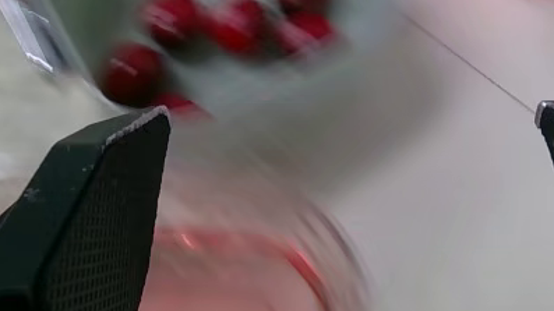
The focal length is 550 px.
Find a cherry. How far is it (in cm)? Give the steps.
Position in the image: (134, 67)
Opposite edges: (120, 102), (145, 46)
Apparent size = √((145 - 120)² + (102 - 46)²) = 61 px
Actual size ≈ 2.9 cm
Distance from the camera = focal length × actual size / apparent size = 550 × 2.9 / 61 = 26.1 cm
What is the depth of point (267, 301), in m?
0.216
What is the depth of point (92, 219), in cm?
6.6
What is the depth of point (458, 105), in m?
0.281
